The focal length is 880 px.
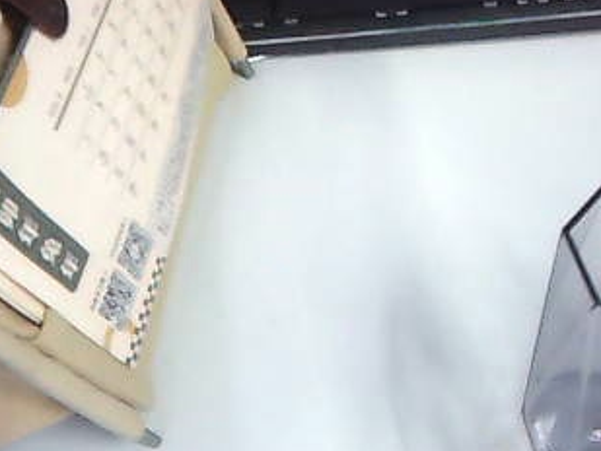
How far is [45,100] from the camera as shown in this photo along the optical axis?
286mm

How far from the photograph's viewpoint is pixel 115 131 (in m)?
0.323

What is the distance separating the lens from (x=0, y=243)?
269 mm

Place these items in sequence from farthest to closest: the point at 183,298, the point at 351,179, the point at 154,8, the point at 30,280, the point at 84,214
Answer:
the point at 351,179 > the point at 183,298 > the point at 154,8 > the point at 84,214 > the point at 30,280

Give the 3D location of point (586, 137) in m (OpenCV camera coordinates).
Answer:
(0.141, -0.044, 0.440)

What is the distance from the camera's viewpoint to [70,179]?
30.0cm

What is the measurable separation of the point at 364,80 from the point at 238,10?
0.073 m

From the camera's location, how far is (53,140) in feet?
0.951

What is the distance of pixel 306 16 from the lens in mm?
432

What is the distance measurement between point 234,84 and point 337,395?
0.540 ft

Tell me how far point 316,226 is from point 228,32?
0.100m

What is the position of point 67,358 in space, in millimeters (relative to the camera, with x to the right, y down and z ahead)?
(-80, 45, 300)

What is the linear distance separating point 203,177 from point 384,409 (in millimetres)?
135

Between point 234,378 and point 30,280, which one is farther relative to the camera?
point 234,378

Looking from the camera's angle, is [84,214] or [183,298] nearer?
[84,214]

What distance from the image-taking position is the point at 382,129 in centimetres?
43.3

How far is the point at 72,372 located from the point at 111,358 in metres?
0.025

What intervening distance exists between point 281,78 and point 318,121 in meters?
0.031

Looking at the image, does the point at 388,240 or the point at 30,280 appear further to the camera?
the point at 388,240

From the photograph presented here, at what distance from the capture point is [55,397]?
29.4 cm

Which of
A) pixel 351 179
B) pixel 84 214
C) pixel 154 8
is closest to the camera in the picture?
pixel 84 214

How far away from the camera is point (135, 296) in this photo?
340mm

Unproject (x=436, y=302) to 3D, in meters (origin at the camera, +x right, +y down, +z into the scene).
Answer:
(0.060, 0.034, 0.392)
